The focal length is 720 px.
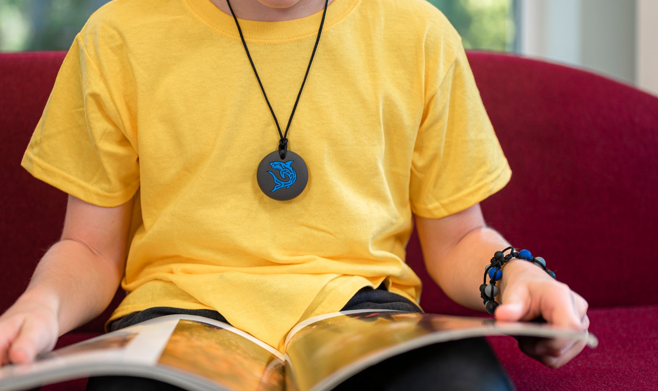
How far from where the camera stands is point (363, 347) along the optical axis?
22.1 inches

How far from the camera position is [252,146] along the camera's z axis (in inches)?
31.2

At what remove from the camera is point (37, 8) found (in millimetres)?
2109

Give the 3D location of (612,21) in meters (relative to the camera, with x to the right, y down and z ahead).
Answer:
(0.72, -0.44, 1.86)

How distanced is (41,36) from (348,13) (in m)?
1.58

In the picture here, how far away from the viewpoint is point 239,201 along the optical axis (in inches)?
31.1

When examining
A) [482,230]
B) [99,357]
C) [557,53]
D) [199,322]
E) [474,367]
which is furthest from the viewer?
[557,53]

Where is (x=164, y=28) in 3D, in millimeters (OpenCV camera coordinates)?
(-189, -191, 815)

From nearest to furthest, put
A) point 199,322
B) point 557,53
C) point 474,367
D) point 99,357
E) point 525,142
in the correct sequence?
point 99,357 < point 474,367 < point 199,322 < point 525,142 < point 557,53

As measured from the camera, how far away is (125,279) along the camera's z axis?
86 cm

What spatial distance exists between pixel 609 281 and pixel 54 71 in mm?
953

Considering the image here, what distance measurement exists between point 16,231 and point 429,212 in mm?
626

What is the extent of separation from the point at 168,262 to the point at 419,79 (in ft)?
1.18

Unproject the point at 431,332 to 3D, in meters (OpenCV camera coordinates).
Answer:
(0.08, 0.10, 0.55)

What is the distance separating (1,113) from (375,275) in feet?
2.07

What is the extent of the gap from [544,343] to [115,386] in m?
0.37

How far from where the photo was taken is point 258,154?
79 centimetres

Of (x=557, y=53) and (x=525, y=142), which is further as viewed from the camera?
(x=557, y=53)

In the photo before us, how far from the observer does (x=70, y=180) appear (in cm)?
79

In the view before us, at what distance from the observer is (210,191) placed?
787 mm

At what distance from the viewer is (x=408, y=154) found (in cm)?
84

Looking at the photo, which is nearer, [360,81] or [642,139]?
[360,81]

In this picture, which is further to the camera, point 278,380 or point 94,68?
point 94,68
